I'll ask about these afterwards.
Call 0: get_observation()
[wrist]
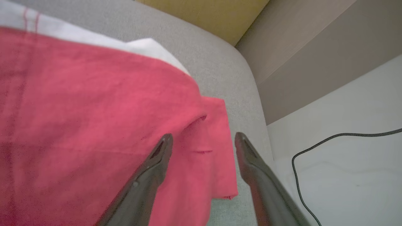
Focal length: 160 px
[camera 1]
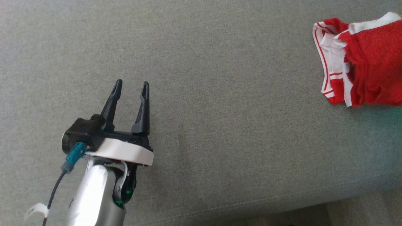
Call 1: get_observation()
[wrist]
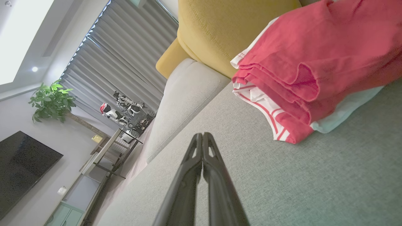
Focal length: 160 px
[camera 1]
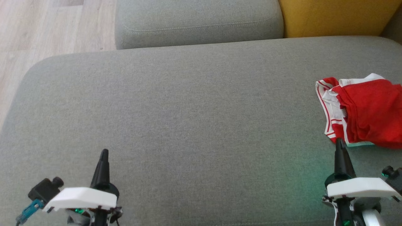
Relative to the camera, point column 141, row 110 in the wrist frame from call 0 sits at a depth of 15.5 cm.
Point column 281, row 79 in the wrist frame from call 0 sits 39.3 cm from the camera.
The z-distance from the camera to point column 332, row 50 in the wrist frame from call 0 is 31.8 cm.
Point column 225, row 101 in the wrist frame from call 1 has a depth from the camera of 36.1 cm.
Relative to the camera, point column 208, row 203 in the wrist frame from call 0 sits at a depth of 15.6 cm.
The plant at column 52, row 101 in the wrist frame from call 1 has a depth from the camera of 277.0 cm.
